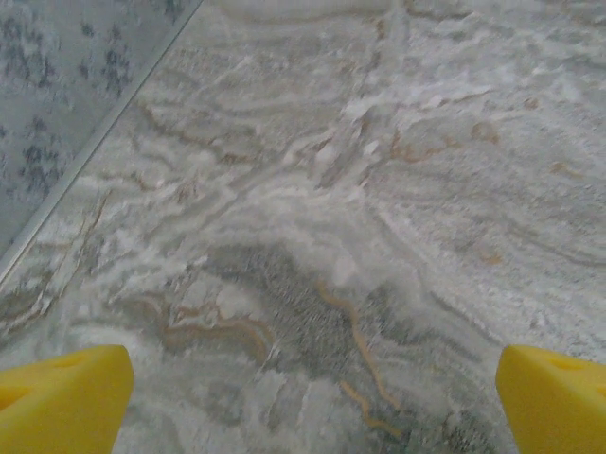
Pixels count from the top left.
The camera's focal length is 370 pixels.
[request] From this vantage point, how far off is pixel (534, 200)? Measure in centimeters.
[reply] 17.6 cm
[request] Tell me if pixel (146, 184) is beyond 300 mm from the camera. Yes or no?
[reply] No
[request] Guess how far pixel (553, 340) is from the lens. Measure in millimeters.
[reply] 145 mm
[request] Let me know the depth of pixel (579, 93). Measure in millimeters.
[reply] 203 mm
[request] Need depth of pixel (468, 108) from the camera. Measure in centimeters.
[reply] 21.1 cm
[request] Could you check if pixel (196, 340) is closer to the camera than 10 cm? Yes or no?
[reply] No
